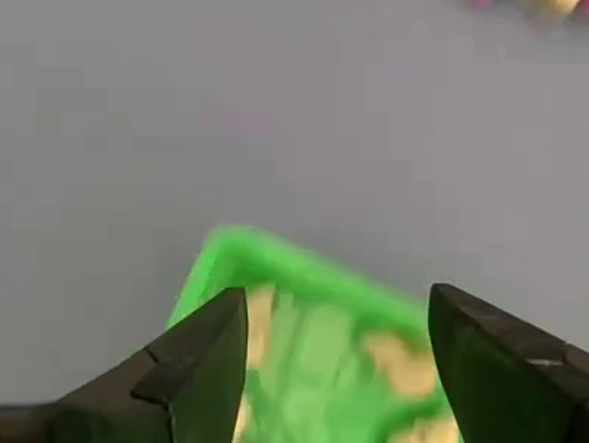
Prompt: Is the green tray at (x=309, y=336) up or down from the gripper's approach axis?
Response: Down.

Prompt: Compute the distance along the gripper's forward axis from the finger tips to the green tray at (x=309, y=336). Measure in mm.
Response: 69 millimeters forward.

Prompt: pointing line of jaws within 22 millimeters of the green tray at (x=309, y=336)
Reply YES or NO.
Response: NO

